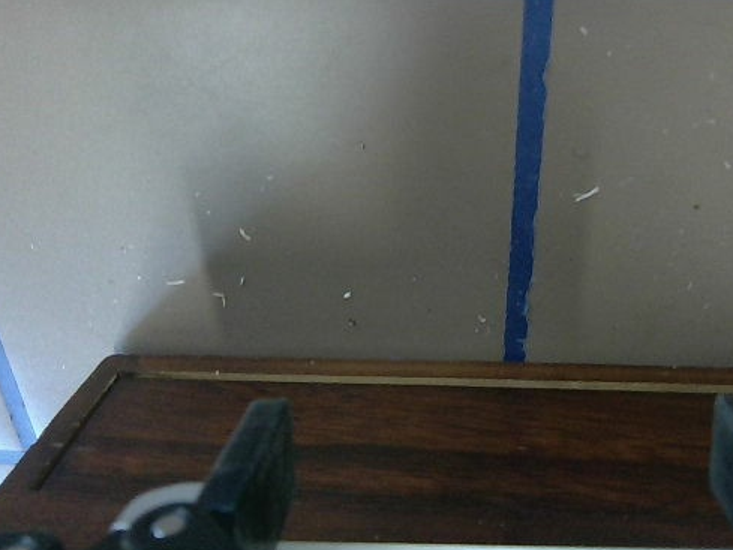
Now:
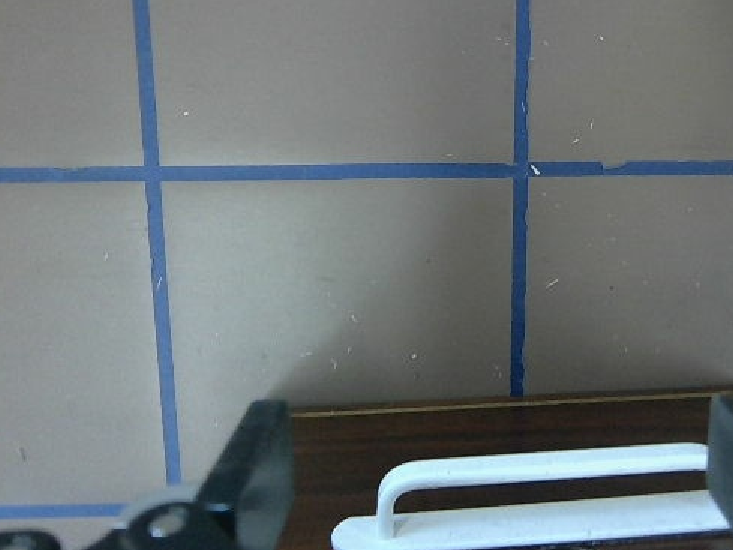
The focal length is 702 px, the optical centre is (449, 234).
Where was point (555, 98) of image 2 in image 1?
out of view
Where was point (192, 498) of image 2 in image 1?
on the gripper
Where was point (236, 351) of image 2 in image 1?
[69, 270]
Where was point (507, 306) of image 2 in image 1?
[504, 228]
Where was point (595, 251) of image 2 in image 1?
[674, 141]
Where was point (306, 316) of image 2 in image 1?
[169, 226]
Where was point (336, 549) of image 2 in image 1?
out of view
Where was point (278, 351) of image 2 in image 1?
[132, 274]
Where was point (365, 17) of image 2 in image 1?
out of view
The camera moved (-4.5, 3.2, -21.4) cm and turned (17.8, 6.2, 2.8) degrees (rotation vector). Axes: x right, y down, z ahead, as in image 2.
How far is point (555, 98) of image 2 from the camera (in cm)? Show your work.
Match in image 1: out of view, so can't triangulate
Estimated depth ≈ 45.6 cm
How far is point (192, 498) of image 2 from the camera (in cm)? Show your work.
Match in image 1: it moves with the camera, so can't triangulate
Estimated depth ≈ 10.7 cm
